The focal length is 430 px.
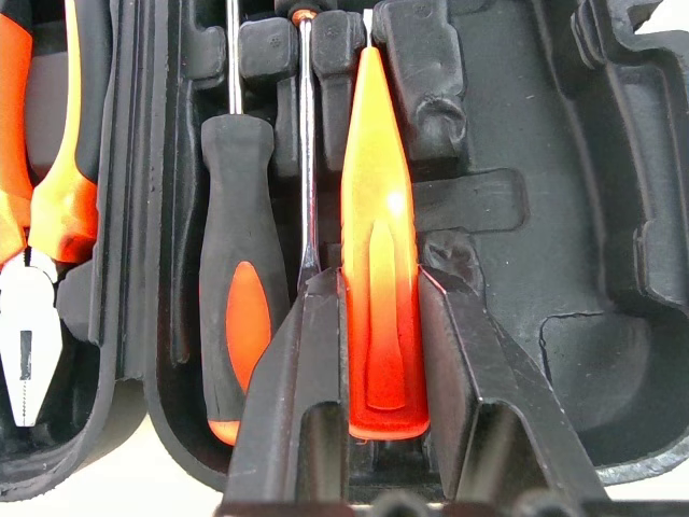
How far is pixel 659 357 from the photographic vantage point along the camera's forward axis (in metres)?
0.107

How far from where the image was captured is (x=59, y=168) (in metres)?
0.123

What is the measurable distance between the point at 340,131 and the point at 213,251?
49 millimetres

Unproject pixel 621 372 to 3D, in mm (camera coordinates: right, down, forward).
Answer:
(72, 29, 110)

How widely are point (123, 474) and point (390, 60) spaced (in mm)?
142

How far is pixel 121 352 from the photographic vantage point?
110mm

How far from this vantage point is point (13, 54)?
0.141m

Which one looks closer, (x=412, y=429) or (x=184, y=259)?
(x=412, y=429)

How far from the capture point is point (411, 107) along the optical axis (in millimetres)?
114

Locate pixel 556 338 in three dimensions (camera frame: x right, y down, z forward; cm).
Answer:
(5.7, 2.1, 11.5)

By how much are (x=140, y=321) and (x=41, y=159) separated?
0.071 meters

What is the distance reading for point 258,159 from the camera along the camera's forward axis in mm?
117

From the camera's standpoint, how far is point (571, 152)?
12.2 centimetres

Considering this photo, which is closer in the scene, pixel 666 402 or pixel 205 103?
pixel 666 402

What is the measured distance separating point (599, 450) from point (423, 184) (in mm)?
81

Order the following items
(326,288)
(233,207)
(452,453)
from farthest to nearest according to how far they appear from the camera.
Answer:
(233,207) > (326,288) > (452,453)

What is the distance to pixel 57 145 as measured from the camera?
0.447ft
